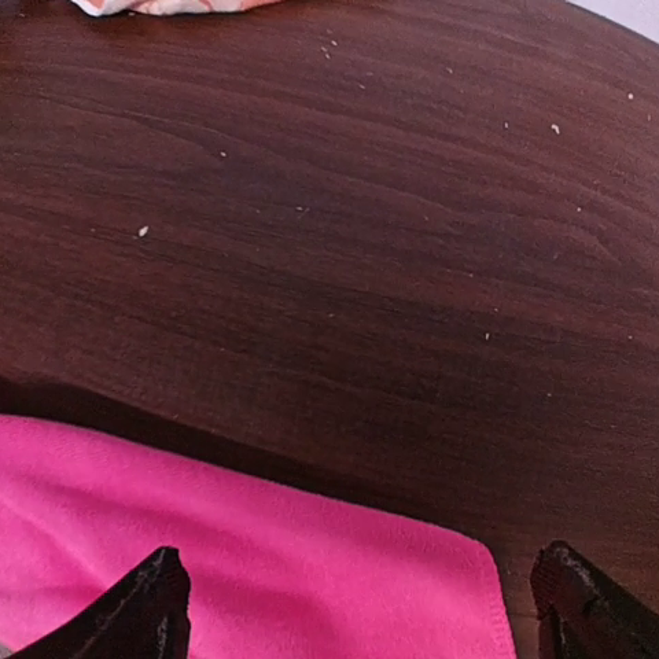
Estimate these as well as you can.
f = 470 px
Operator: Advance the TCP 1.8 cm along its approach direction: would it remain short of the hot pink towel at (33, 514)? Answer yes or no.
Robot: Yes.
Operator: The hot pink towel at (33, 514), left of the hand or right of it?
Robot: Left.
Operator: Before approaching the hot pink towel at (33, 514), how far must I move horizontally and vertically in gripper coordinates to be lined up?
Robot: Left 12.3 cm; down 3.3 cm.
